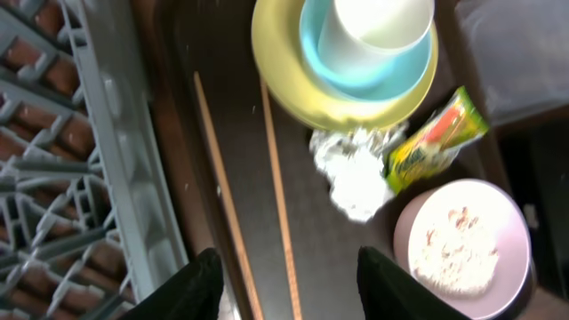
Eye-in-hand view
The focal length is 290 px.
Input: Within 4 centimeters, is the end effector aimed at the small white cup?
Output: No
Input: Within 5 centimeters, is the end effector aimed at the light blue bowl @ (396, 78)?
Output: No
Input: Within 2 centimeters, is the end effector aimed at the yellow plate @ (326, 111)?
Output: No
Input: How far must I push the gripper forward so the fingertips line up with the light blue bowl?
Output: Approximately 19.2 centimeters
Input: Does reaching the snack wrapper @ (421, 158) mean moving the hand left or right?
Output: Right
